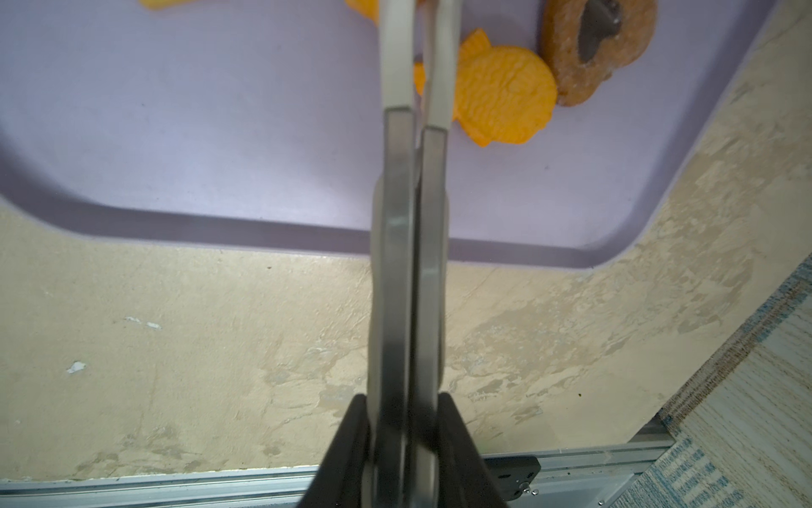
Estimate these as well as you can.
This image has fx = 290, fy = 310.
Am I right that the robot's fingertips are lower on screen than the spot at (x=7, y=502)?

No

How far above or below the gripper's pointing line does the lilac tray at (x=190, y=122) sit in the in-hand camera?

8 centimetres up

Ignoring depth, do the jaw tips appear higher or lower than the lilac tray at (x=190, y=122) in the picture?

Lower

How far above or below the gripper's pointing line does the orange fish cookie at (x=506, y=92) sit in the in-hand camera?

9 centimetres up

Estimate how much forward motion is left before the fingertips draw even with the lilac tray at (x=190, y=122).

Roughly 6 centimetres

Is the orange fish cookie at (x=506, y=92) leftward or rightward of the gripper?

Right

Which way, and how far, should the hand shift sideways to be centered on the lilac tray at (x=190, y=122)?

9 centimetres to the left

